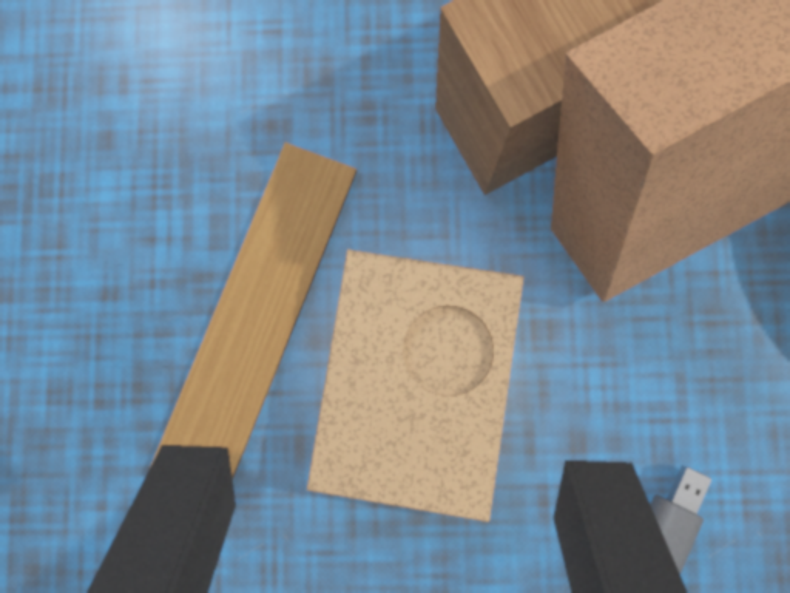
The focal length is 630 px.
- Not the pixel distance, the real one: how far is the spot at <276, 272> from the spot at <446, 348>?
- 6.4 cm
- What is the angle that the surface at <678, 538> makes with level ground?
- 1 degree
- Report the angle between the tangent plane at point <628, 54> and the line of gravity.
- 72 degrees
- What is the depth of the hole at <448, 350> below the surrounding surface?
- 0.3 cm
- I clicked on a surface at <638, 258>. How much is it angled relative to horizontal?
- 72 degrees
